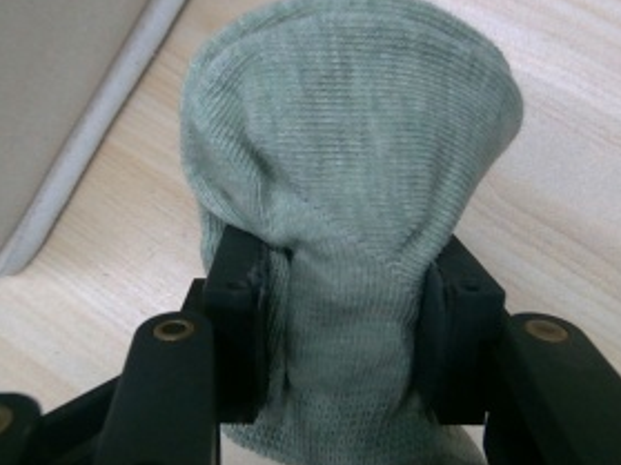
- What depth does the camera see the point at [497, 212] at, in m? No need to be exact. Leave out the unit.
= 0.15
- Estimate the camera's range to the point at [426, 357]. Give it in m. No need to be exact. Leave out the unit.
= 0.08
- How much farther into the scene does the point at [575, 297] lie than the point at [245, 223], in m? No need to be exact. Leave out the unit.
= 0.06
